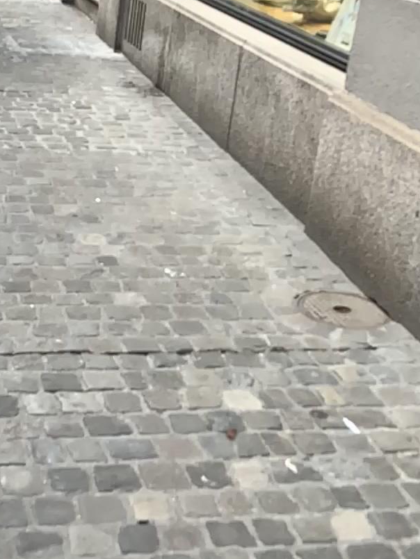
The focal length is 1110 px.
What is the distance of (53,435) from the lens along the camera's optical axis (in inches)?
101

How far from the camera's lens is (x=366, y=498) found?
2.49m

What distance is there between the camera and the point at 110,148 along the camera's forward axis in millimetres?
4779

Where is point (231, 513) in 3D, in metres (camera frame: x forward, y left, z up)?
(2.37, -0.04, -0.49)

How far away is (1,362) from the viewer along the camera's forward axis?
2865mm

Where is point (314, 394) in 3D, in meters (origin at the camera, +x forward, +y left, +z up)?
(2.92, -0.27, -0.29)

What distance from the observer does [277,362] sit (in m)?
3.08

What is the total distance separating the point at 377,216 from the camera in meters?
3.57

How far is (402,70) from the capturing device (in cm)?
350

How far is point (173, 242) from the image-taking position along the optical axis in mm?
3845

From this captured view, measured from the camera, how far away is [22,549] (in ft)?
7.09
